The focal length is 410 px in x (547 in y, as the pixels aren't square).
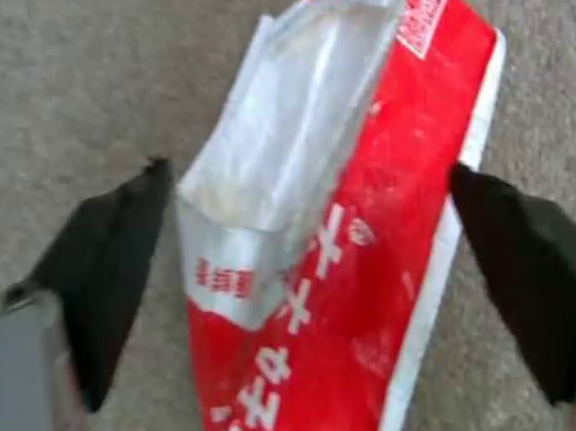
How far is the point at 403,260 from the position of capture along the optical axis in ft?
0.483

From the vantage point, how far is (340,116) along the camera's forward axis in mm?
152

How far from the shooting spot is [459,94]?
0.163 metres

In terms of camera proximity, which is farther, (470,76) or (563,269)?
(470,76)

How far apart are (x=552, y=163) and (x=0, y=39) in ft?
0.783

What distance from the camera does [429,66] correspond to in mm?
163

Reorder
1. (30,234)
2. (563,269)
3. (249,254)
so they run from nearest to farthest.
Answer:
(563,269) < (249,254) < (30,234)

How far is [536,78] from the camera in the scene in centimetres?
17.9

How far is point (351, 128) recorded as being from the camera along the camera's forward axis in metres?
0.148

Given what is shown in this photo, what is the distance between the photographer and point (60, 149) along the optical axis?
16.4 cm

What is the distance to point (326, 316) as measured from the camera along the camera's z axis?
141 millimetres

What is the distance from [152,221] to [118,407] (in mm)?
68

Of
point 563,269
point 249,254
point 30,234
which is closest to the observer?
point 563,269

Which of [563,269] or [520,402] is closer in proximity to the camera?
[563,269]

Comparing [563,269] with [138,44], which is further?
[138,44]

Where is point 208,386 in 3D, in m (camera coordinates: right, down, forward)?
(-0.025, 0.041, 0.133)

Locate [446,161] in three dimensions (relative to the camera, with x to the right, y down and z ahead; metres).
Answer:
(0.060, -0.016, 0.156)

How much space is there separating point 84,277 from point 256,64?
100 mm

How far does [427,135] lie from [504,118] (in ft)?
0.144

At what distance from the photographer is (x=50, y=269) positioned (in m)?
0.083

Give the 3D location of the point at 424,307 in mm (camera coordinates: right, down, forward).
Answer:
(47, 24, 144)

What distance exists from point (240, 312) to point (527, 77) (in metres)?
0.147

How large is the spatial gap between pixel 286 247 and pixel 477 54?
10.3 centimetres
